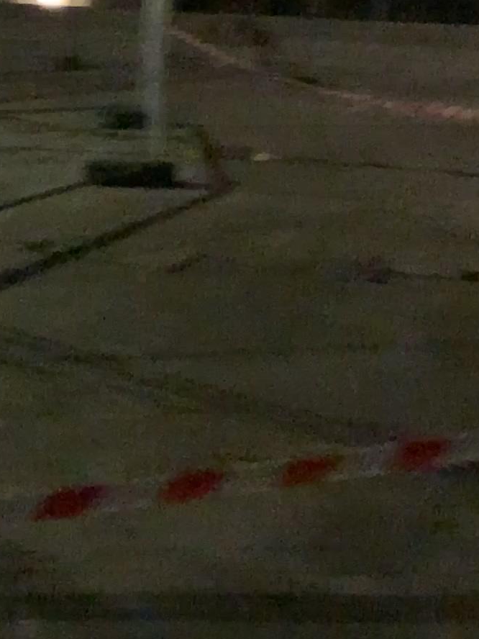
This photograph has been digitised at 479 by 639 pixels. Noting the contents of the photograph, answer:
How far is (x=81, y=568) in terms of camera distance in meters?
2.84

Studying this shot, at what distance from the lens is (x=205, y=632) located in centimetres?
260

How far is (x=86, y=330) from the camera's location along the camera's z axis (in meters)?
4.58

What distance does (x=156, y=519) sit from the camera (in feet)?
10.3

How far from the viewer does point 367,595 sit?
2839 millimetres

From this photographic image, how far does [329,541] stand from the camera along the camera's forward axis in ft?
10.2

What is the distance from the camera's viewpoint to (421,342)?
4699mm

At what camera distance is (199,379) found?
4.16 m

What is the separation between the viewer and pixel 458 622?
2754mm
